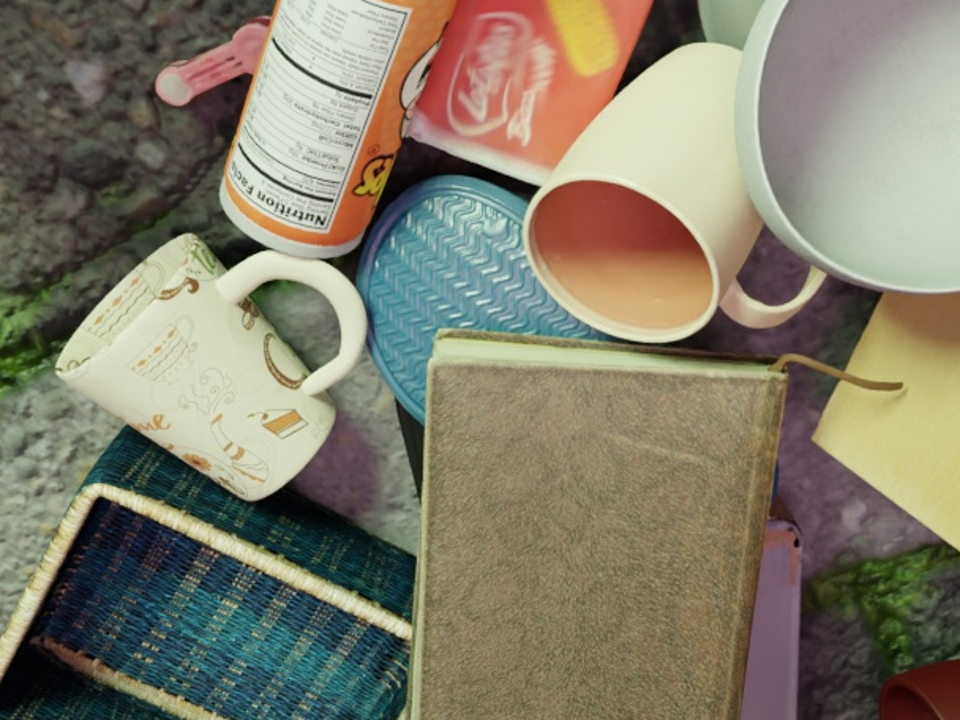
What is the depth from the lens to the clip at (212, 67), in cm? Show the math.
Opposite edges: (156, 94), (268, 34)
Physical span across the view ≈ 5.3 cm
Apparent span = √((268 − 156)² + (94 − 34)²) = 127 px
Focal length ≈ 1450 px
Depth = focal length × physical span ÷ apparent span = 1450 × 5.3 ÷ 127 = 60.5 cm
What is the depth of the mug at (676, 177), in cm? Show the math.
Opposite edges: (672, 51), (775, 326)
Physical span across the view ≈ 11.6 cm
Apparent span = √((775 − 672)² + (326 − 51)²) = 294 px
Depth = focal length × physical span ÷ apparent span = 1450 × 11.6 ÷ 294 = 57.2 cm
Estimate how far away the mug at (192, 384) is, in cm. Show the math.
Opposite edges: (103, 298), (324, 443)
Physical span across the view ≈ 11.2 cm
Apparent span = √((324 − 103)² + (443 − 298)²) = 264 px
Depth = focal length × physical span ÷ apparent span = 1450 × 11.2 ÷ 264 = 61.5 cm
